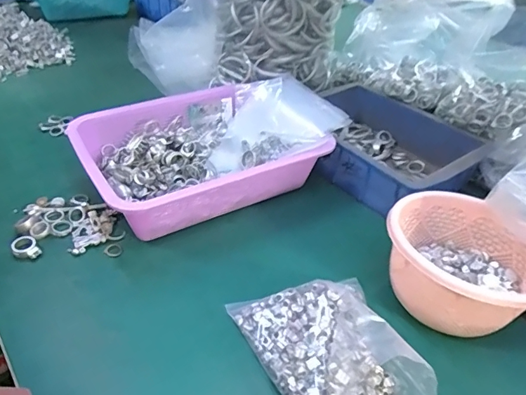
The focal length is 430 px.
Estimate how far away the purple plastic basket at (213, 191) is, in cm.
58.6
